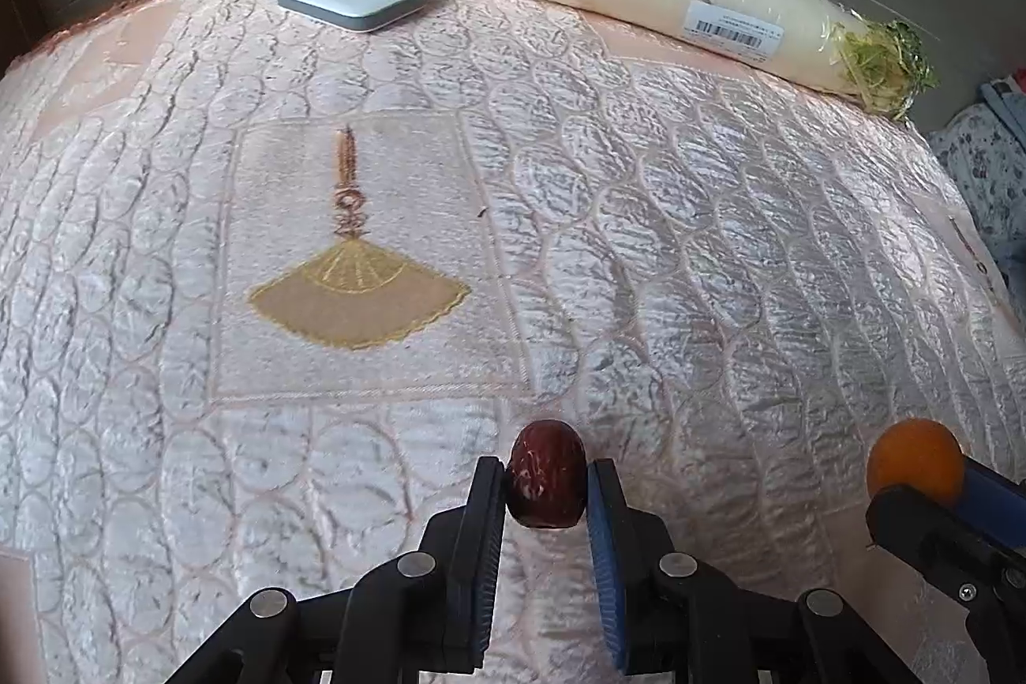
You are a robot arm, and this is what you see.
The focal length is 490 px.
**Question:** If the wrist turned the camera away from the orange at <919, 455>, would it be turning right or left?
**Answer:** left

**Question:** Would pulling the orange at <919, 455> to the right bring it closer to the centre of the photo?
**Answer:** no

